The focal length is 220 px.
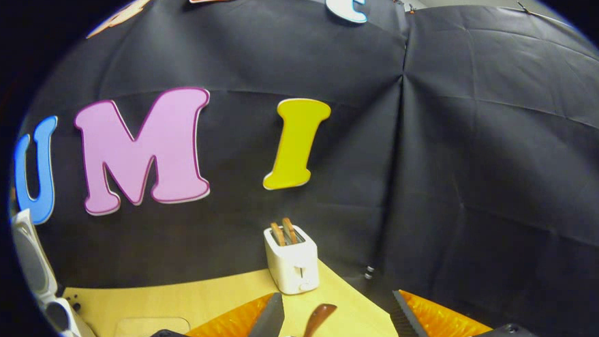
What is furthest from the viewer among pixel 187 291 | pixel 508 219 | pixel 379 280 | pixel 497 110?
pixel 379 280

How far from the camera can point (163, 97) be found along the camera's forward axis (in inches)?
16.07

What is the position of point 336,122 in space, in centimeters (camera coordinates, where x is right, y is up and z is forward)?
(11.0, 16.2, 65.3)

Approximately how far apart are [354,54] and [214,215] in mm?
674

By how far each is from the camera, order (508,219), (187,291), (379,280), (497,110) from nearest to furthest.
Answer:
(508,219), (497,110), (187,291), (379,280)

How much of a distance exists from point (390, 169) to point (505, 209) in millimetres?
427

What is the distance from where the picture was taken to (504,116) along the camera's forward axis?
0.393 meters

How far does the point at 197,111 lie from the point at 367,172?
1.857 feet

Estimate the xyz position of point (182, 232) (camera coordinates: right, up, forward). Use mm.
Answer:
(-335, -185, 529)

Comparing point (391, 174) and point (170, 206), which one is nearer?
point (170, 206)

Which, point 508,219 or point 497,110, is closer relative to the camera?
point 508,219

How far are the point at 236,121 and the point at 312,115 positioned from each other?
21.1cm

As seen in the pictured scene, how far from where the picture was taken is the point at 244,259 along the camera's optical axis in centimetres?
65.2

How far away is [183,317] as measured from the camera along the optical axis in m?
0.405

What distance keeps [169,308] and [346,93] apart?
901mm

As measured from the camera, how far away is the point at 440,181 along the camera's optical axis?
1.853 ft

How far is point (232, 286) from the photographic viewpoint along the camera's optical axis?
0.585 m

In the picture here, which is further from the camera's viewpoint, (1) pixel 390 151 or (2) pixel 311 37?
(1) pixel 390 151

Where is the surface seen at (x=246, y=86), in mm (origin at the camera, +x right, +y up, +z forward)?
(-135, 232, 499)

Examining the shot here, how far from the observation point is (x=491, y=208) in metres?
0.419

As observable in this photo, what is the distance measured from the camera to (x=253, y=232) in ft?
2.118

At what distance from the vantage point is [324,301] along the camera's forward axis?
0.501 m

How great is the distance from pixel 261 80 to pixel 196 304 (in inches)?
28.04
